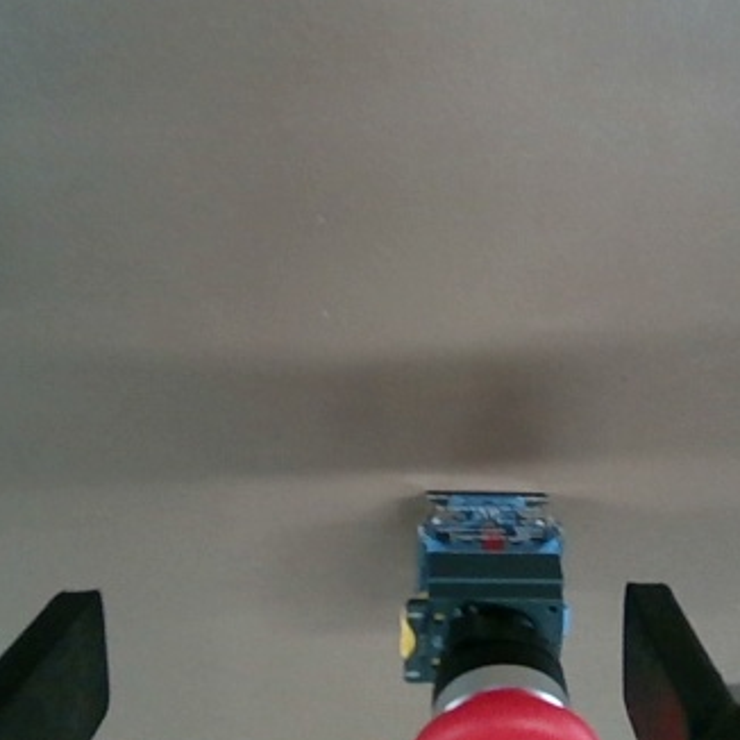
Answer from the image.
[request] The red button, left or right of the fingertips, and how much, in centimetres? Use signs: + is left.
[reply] -2.5
